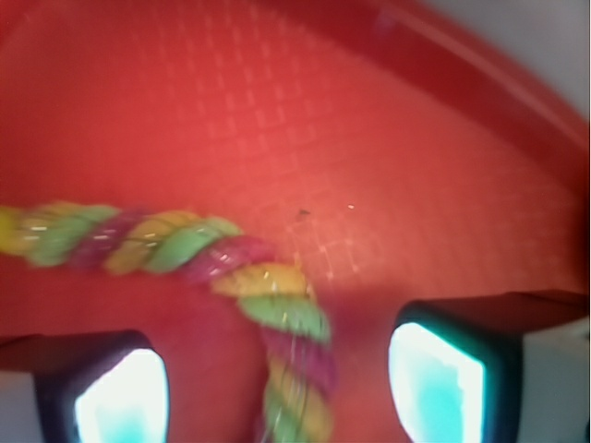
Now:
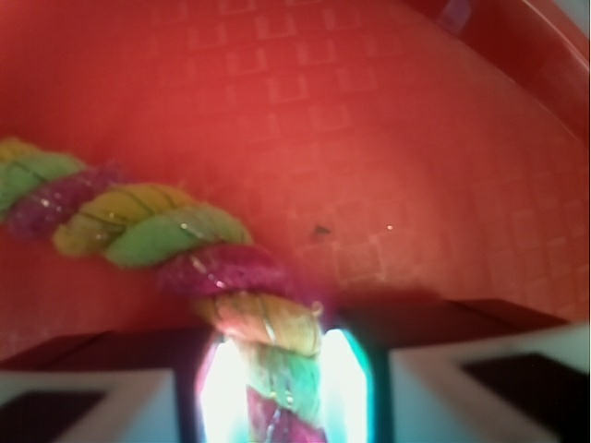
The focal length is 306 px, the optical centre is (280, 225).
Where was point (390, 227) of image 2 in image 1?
[351, 206]
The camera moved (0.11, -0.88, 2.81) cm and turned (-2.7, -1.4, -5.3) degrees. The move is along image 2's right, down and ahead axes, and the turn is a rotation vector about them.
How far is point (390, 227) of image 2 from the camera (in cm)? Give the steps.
Same point in image 1: (351, 206)
Lens distortion: small
Without the rotation = (351, 206) rotated by (2.7, 1.4, 5.3) degrees = (361, 198)
Shift in x = 361 - 390 = -29 px
Pixels from centre = 361 - 280 = 81 px
Depth = (focal length · move right - pixels from centre · move ahead) / shift = (306 · 0.11 - 81 · 2.81) / (-29) = (33.66 - 227.61) / (-29) = -193.95 / (-29) = 6.7 cm
